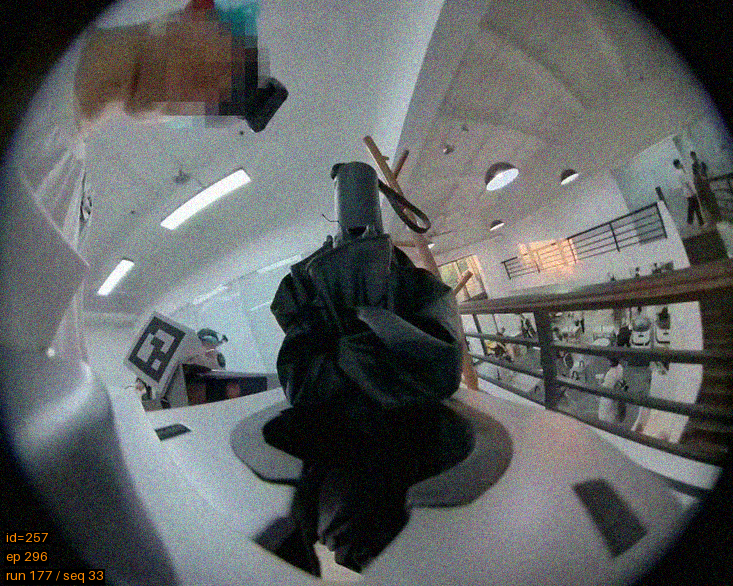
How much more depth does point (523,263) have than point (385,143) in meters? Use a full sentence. Behind point (385,143), at a greater camera distance, sits point (523,263), by 3.75 meters.
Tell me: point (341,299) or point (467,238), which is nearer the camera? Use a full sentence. Out of point (341,299) and point (467,238), closest to the camera is point (341,299).
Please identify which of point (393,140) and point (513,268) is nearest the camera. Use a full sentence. In the depth comparison of point (393,140) and point (513,268), the closer one is point (393,140).
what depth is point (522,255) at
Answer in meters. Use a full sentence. Seen from the camera, point (522,255) lies at a depth of 4.81 meters.
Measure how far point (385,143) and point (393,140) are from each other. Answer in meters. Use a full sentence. The Euclidean distance from point (385,143) to point (393,140) measures 0.16 meters.
